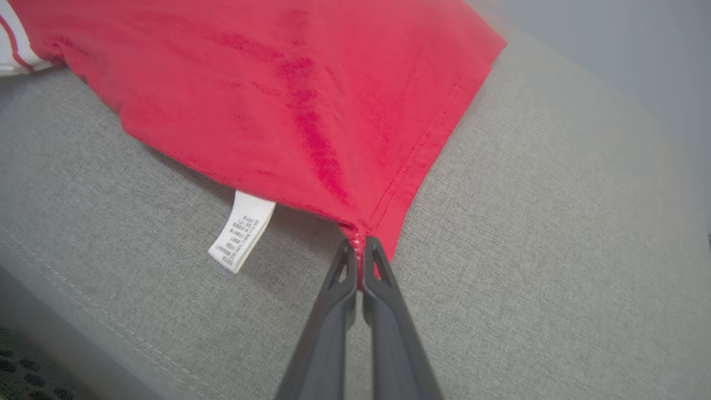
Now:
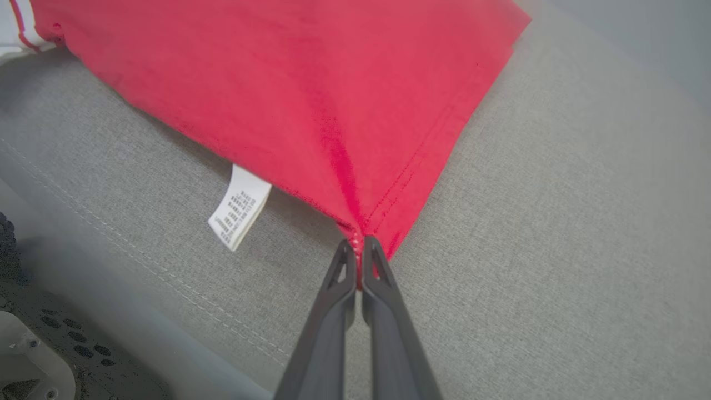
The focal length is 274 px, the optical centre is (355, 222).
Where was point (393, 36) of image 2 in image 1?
[374, 69]
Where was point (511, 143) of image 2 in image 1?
[496, 179]
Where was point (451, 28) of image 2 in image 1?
[433, 61]
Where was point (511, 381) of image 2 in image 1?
out of view
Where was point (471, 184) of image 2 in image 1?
[458, 224]
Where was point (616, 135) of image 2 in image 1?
[598, 167]
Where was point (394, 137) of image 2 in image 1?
[376, 177]
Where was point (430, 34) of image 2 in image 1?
[411, 68]
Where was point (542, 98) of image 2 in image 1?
[525, 132]
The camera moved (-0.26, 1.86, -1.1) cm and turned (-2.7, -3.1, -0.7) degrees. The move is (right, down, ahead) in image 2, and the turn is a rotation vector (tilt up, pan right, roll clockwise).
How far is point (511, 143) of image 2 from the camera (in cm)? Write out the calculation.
In image 1: (496, 179)
Lens distortion: small
Without the rotation = (496, 179) rotated by (2.7, 3.1, 0.7) degrees = (517, 166)
Disparity in y = 166 - 143 = 23 px
Pixels from centre = 166 - 222 = -56 px
Depth = (focal length × move down - pixels from centre × move ahead) / disparity = (274 × 1.86 - (-56) × (-1.1)) / 23 = (509.64 - 61.6) / 23 = 448.04 / 23 = 19.5 cm
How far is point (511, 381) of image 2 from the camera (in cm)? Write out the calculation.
In image 1: out of view, so can't triangulate
Estimated depth ≈ 13.6 cm
